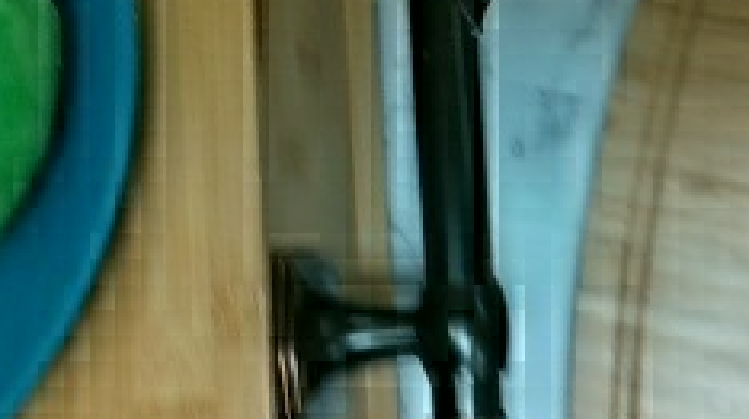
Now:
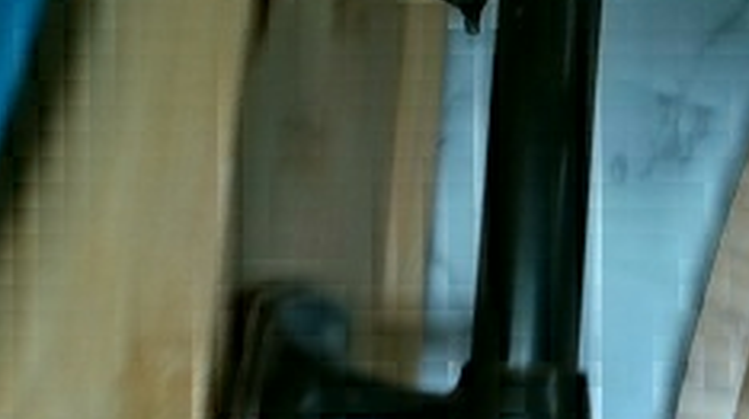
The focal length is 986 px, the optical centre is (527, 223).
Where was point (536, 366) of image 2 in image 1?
[466, 282]
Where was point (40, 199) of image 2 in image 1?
[145, 210]
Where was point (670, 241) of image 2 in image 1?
[559, 194]
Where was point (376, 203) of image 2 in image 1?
[345, 192]
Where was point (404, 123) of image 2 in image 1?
[357, 132]
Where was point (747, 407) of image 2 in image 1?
[625, 303]
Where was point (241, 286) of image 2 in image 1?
[275, 250]
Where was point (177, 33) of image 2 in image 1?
[218, 98]
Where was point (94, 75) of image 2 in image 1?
[168, 130]
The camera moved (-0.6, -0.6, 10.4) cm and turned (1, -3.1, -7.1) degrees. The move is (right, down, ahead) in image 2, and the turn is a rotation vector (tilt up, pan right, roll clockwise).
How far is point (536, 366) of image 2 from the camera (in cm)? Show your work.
Same point in image 1: (466, 282)
Lens distortion: small
Without the rotation = (466, 282) rotated by (-1, 3.1, 7.1) degrees = (511, 294)
Disparity in y = 294 - 366 = -72 px
Pixels from centre = 294 - 223 = 71 px
Depth = (focal length × move down - pixels from centre × move ahead) / disparity = (986 × (-0.6) - 71 × 10.4) / (-72) = (-591.6 - 738.4) / (-72) = -1330 / (-72) = 18.5 cm
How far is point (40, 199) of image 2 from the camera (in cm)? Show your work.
Same point in image 1: (145, 210)
Lens distortion: small
Without the rotation = (145, 210) rotated by (-1, 3.1, 7.1) degrees = (209, 184)
Disparity in x = 209 - 40 = 169 px
Pixels from centre = 209 - 527 = -318 px
Depth = (focal length × move right - pixels from centre × move ahead) / disparity = (986 × (-0.6) - (-318) × 10.4) / 169 = (-591.6 - (-3307.2)) / 169 = 2715.6 / 169 = 16.1 cm
